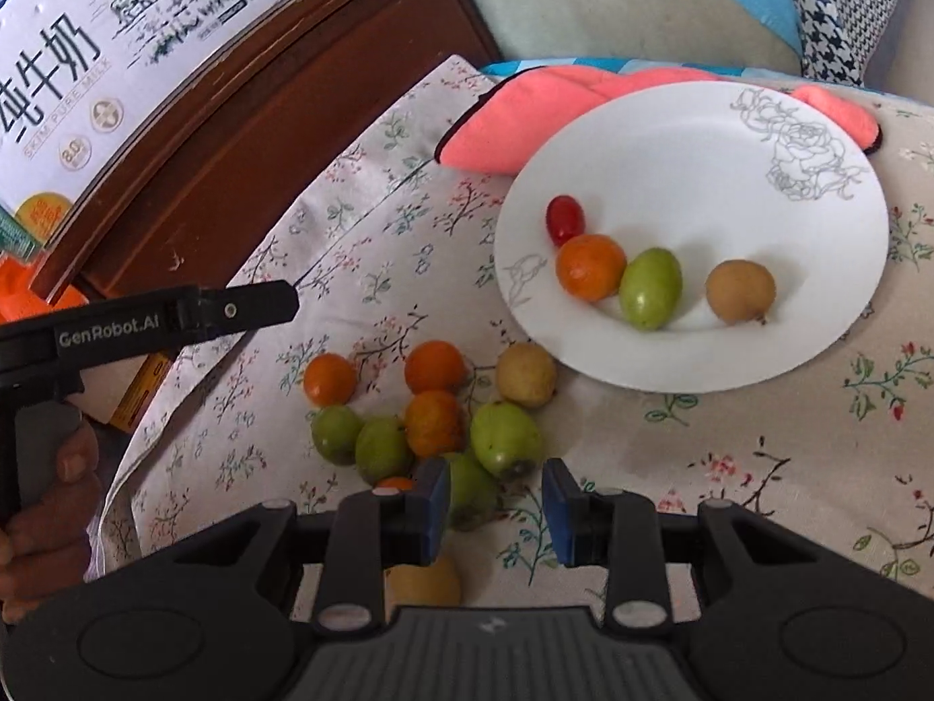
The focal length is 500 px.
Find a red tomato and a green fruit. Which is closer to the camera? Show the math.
Red tomato: pixel (563, 210), depth ≈ 24.5 cm
Green fruit: pixel (649, 292), depth ≈ 19.5 cm
Depths: 19.5 < 24.5
Closer to the camera: green fruit
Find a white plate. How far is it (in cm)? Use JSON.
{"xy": [705, 170], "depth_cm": 23.9}
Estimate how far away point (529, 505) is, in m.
0.196
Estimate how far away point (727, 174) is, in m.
0.231
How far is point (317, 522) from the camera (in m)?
0.089
